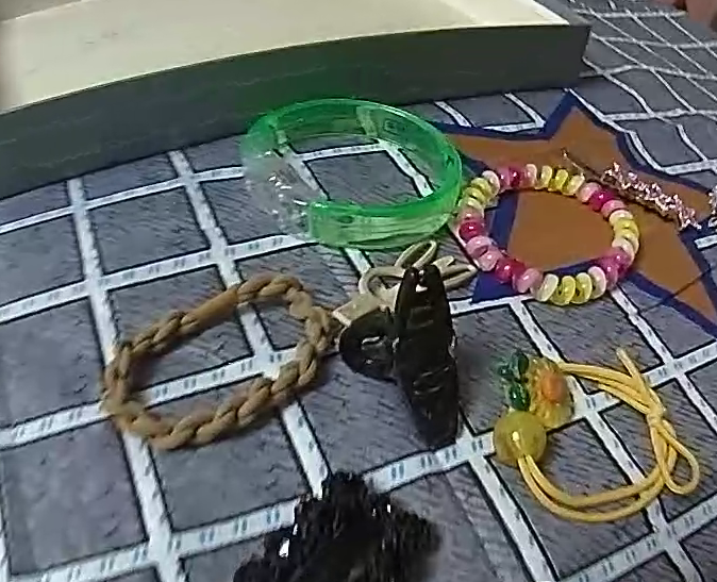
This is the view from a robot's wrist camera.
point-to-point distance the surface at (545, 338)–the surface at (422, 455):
0.06 m.
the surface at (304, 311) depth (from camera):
0.18 m.
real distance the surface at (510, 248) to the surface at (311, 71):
0.10 m.
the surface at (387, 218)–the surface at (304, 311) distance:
0.04 m.
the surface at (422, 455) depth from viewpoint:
0.16 m.
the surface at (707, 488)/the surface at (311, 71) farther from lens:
The surface at (311, 71).
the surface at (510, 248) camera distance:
0.22 m.
